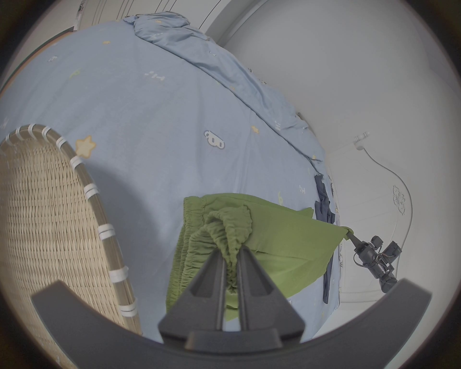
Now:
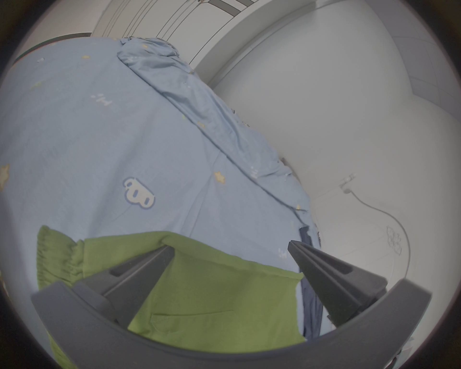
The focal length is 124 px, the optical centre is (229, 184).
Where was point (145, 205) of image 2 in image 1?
[220, 146]
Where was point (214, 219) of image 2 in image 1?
[258, 157]
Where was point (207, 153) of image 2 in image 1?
[243, 111]
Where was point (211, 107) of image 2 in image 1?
[238, 72]
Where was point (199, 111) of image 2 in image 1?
[229, 76]
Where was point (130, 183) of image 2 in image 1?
[208, 134]
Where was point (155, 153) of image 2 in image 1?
[214, 113]
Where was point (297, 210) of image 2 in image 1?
[313, 160]
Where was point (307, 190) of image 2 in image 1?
[322, 145]
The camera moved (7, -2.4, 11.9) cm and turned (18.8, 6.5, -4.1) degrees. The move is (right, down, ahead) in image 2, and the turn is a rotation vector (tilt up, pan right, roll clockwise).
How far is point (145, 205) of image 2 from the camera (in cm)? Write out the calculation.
In image 1: (220, 146)
Lens distortion: too large to triangulate
Depth ~ 15.2 cm
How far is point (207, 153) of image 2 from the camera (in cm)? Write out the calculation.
In image 1: (243, 111)
Lens distortion: too large to triangulate
Depth ~ 32.5 cm
